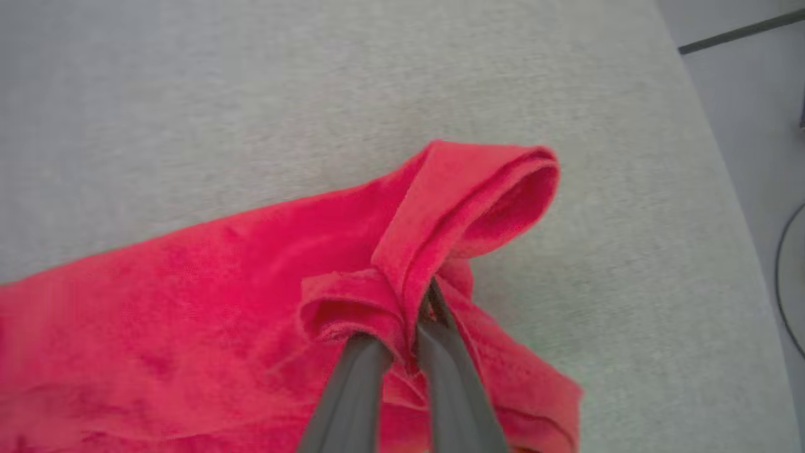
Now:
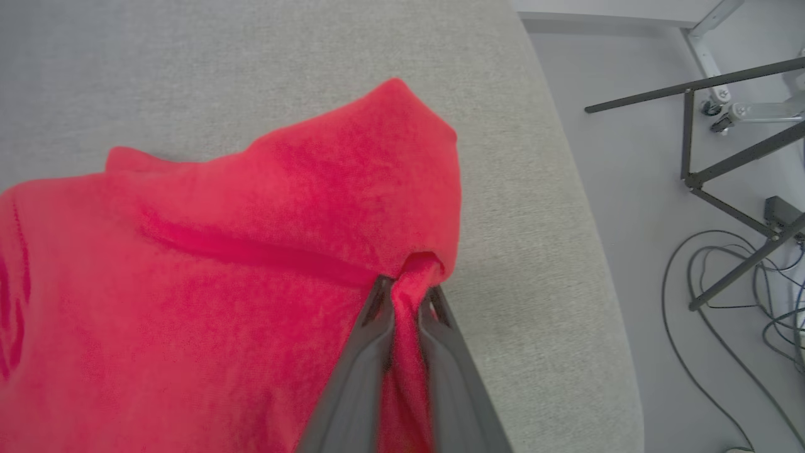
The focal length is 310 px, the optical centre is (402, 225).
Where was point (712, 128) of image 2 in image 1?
out of view
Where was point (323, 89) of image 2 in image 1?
[406, 65]
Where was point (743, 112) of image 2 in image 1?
out of view
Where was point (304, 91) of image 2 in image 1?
[385, 70]
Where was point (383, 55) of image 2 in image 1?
[474, 11]
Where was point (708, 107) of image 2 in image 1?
out of view
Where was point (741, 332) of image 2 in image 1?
out of view
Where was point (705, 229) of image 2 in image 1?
out of view
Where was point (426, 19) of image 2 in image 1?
out of view
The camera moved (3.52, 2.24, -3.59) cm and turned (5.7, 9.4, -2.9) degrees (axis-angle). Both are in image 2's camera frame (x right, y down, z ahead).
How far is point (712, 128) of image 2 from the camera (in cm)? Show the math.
In image 1: out of view, so can't triangulate
Depth ≈ 106.8 cm
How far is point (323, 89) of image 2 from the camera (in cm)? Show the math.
In image 1: (406, 65)
Lens distortion: small
Without the rotation = (406, 65) rotated by (-5.7, -9.4, 2.9) degrees = (363, 100)
Shift in x = 363 - 323 = 40 px
Pixels from centre = 363 - 402 = -39 px
Depth = (focal length * move right - pixels from centre * move ahead) / shift = (310 * 3.52 - (-39) * (-3.59)) / 40 = (1091.2 - 140.01) / 40 = 951.19 / 40 = 23.8 cm
